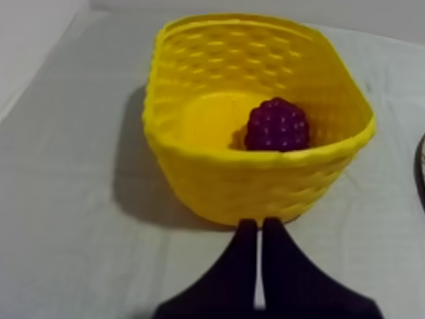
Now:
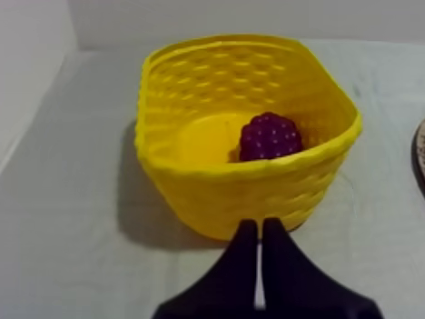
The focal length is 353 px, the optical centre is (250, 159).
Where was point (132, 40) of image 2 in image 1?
[146, 4]
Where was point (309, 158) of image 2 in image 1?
[320, 156]
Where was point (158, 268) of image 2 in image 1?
[149, 244]
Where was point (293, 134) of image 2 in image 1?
[302, 125]
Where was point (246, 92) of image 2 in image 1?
[258, 73]
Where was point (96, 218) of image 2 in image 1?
[91, 185]
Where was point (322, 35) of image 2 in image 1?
[340, 26]
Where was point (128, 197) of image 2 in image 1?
[126, 167]
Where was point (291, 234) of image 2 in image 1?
[289, 227]
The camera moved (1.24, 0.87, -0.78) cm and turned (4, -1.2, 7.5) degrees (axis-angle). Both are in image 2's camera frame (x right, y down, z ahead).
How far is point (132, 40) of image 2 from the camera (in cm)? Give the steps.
Same point in image 1: (146, 4)
Lens distortion: too large to triangulate
Depth ≈ 66.1 cm
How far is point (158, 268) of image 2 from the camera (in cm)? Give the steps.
Same point in image 1: (149, 244)
Lens distortion: too large to triangulate
Depth ≈ 31.0 cm
